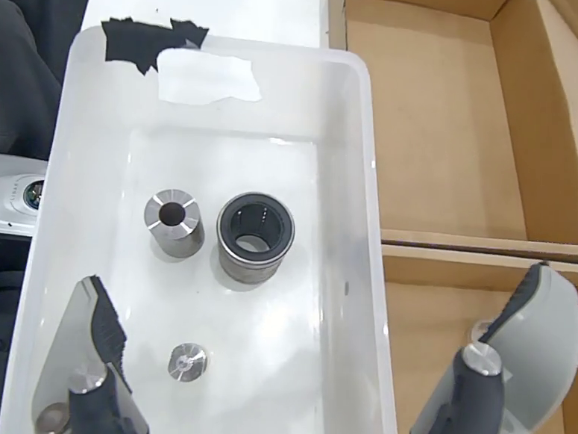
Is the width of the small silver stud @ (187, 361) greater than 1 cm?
Yep.
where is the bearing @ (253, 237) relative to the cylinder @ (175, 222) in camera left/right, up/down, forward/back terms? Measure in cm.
Right by 5.2 cm, down by 0.9 cm, forward by 3.9 cm.
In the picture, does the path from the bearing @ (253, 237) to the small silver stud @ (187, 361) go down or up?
Down.
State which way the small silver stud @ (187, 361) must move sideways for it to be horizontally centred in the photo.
Right.
